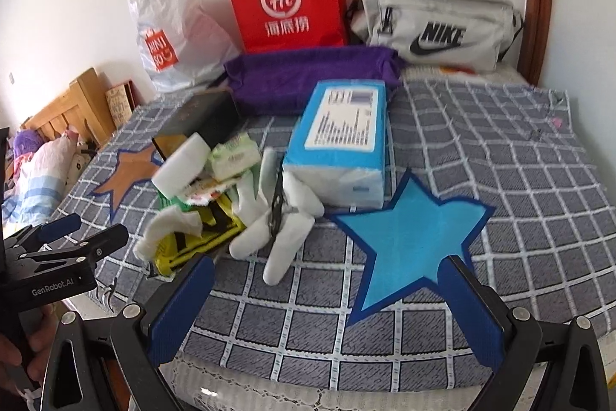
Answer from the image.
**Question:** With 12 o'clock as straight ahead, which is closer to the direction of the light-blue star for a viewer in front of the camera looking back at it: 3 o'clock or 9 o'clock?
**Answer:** 9 o'clock

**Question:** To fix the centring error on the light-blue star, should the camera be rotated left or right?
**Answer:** right

